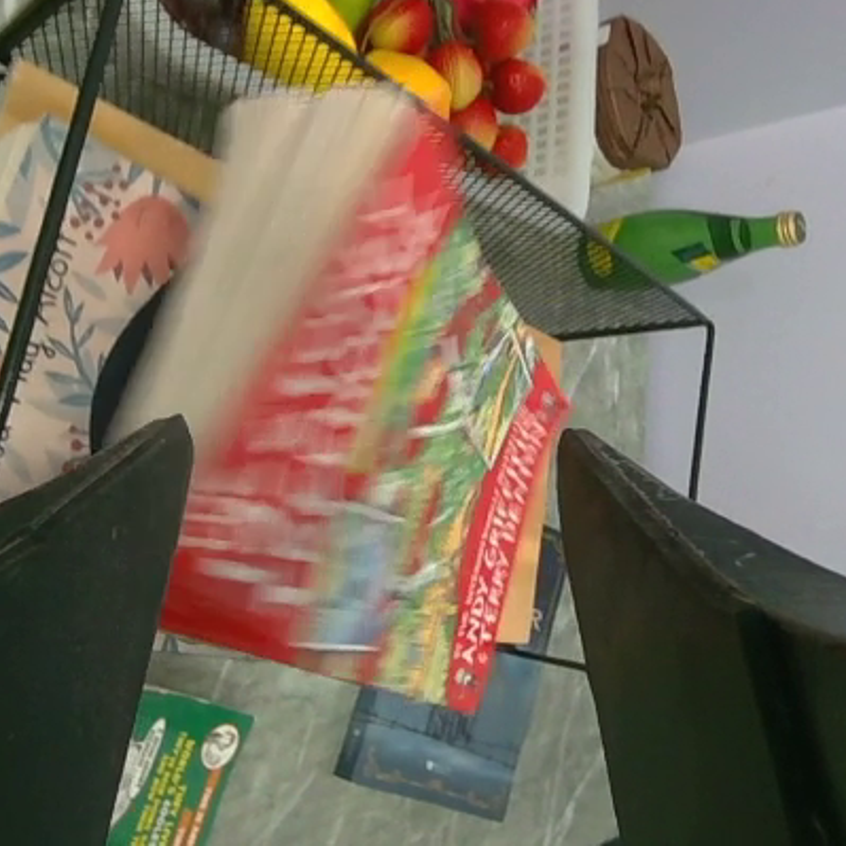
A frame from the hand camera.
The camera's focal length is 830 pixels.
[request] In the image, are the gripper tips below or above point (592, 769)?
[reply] Above.
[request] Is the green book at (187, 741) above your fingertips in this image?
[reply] No.
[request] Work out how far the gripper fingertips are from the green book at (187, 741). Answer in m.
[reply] Approx. 0.337 m.
